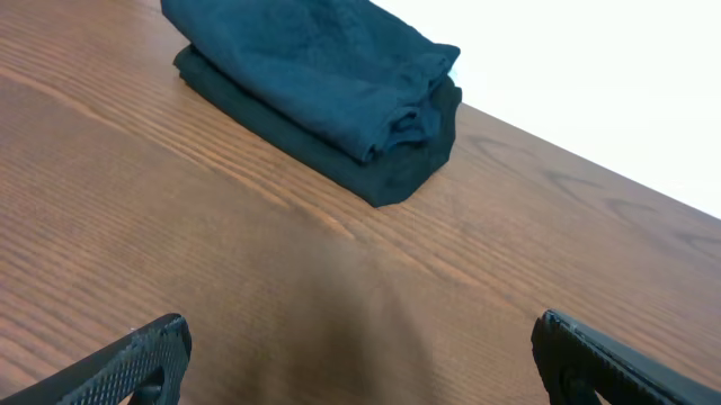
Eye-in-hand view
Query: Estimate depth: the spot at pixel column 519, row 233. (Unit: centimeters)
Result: Estimated at 38.7 cm.
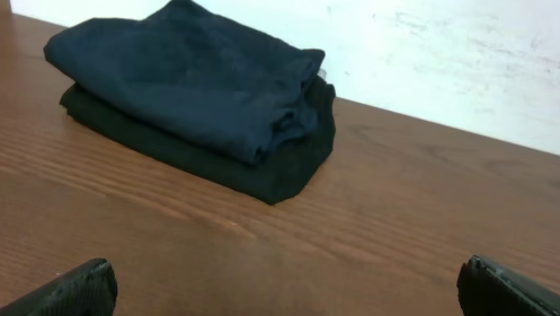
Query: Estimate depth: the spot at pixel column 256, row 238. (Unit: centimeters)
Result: Estimated at 32.7 cm.
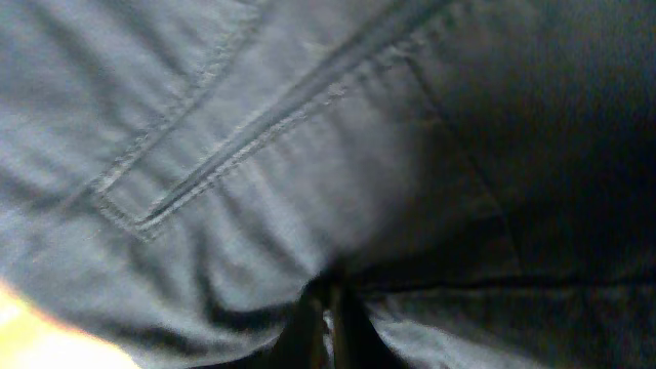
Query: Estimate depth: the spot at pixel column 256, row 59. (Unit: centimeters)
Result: Estimated at 9.3 cm.
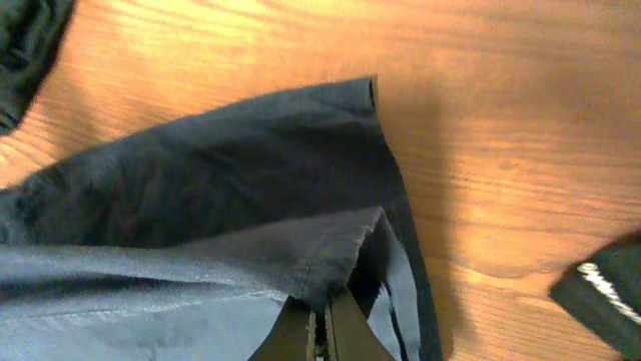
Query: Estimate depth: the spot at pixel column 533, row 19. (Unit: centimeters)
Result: Estimated at 25.7 cm.
